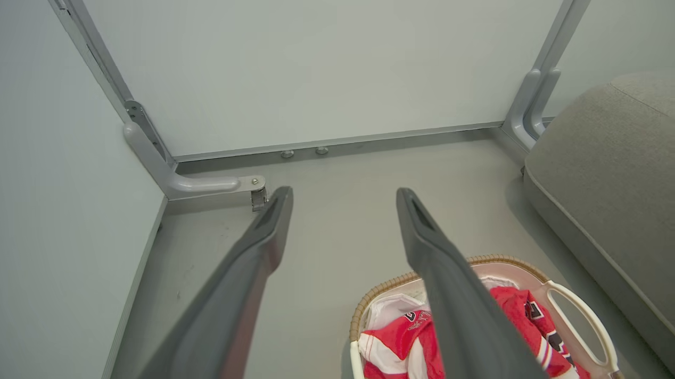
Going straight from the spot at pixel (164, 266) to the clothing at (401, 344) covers 47.0 centimeters.
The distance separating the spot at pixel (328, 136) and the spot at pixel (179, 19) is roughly 38.2 centimeters.
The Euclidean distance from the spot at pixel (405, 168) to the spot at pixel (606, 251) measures 42.8 centimeters.
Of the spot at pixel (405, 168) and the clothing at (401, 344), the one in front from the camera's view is the clothing at (401, 344).
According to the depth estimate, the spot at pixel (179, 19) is 42.8 centimeters from the camera.
